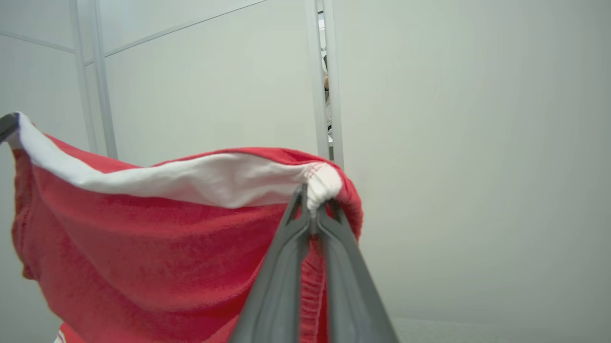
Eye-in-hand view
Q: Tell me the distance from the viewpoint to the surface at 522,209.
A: approximately 61.7 centimeters
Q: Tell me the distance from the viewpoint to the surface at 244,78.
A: approximately 82.3 centimeters
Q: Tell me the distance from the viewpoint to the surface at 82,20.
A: approximately 96.9 centimeters
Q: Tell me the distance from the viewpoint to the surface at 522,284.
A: approximately 63.1 centimeters
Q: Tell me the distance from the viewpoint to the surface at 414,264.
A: approximately 71.8 centimeters
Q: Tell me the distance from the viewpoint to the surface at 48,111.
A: approximately 82.0 centimeters
